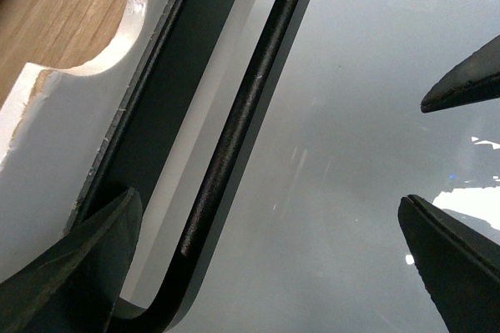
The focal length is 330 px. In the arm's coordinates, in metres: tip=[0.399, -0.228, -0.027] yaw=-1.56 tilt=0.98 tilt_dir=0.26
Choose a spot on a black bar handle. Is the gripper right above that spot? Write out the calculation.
Black bar handle: pixel (241, 123)
Going straight down, the gripper lands at: (314, 251)
Offset right in the picture ≈ 0.000 m
Offset up in the picture ≈ 0.019 m
Picture right, in the arm's axes = (cos(yaw), sin(yaw)) = (cos(-1.56), sin(-1.56)) = (0.011, -1.000)
Picture up, in the arm's axes = (-sin(yaw), cos(yaw)) = (1.000, 0.011)
Move = offset right × picture right + offset up × picture up = 0.000 × (0.011, -1.000) + 0.019 × (1.000, 0.011) = (0.019, 0.000) m
New position = tip + move = (0.399, -0.228) + (0.019, 0.000) = (0.418, -0.228) m
Distance to move = √(0.019² + 0.000²) = 0.019 m
Lined up (within 0.02 m)? 0.019 < 0.02, so yes
